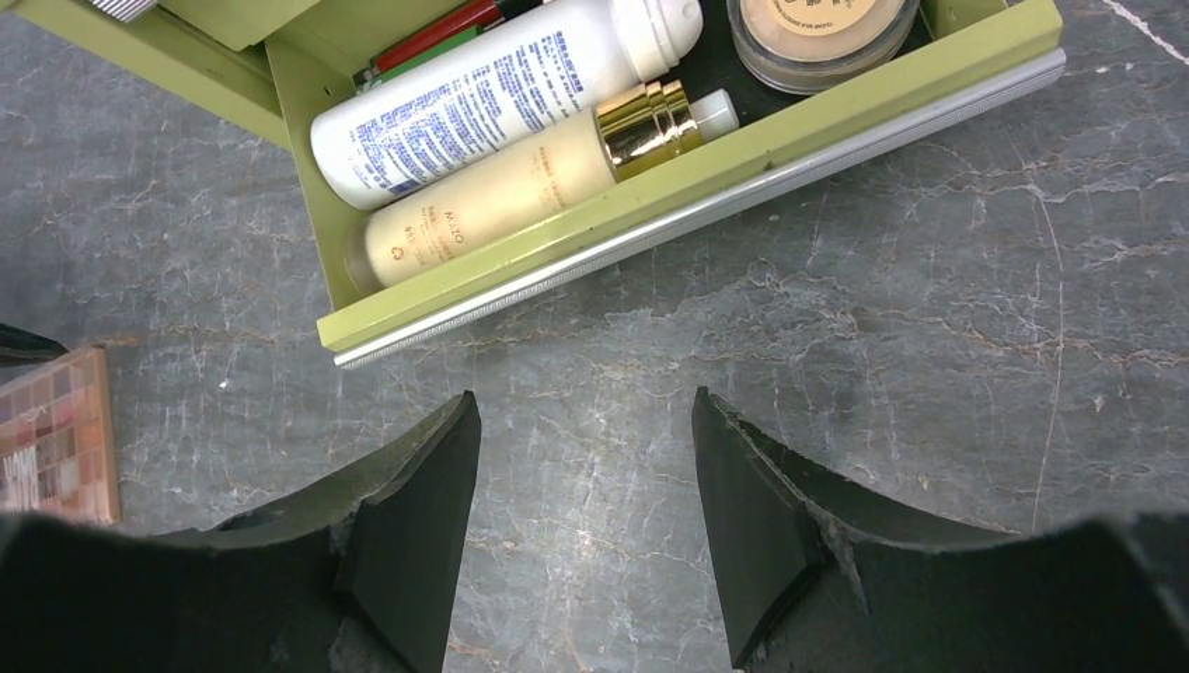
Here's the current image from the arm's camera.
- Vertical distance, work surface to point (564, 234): 6.7 cm
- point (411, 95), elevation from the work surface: 6.2 cm
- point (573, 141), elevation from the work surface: 5.6 cm
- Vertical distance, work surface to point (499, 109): 5.4 cm
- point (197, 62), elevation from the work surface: 9.9 cm
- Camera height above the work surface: 23.7 cm
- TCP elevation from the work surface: 9.7 cm
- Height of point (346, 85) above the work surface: 3.0 cm
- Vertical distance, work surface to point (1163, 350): 0.0 cm
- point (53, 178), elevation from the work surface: 0.0 cm
